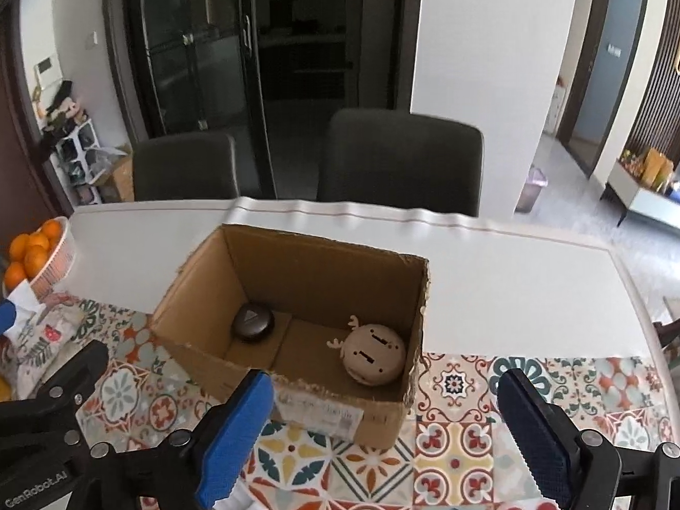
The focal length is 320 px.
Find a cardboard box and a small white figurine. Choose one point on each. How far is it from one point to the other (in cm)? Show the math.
Cardboard box: pixel (316, 281), depth ≈ 34.9 cm
Small white figurine: pixel (373, 353), depth ≈ 34.5 cm
Offset in the image plane ≈ 10.2 cm
Depth offset = 34.9 − 34.5 = 0.4 cm
Distance = √(offset in the image plane² + depth offset²) = √(10.2² + 0.4²) = 10.2 cm
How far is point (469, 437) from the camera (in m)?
0.333
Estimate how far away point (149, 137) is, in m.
1.356
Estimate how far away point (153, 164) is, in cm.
60.9
